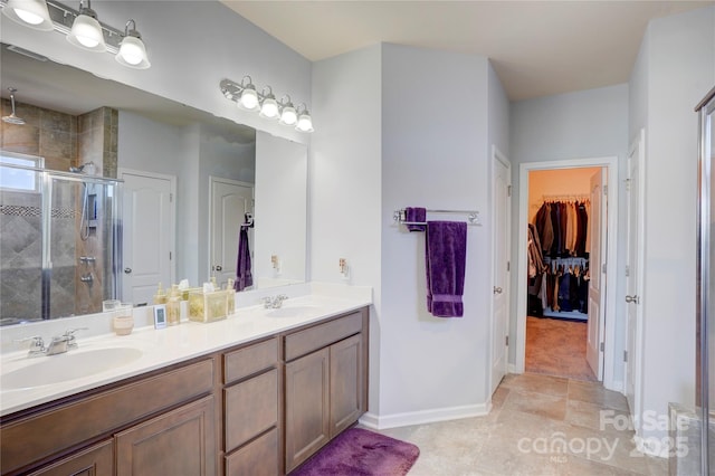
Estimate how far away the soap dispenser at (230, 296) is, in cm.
211.9
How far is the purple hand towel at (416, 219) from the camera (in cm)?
253.9
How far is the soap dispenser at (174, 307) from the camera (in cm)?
186.8
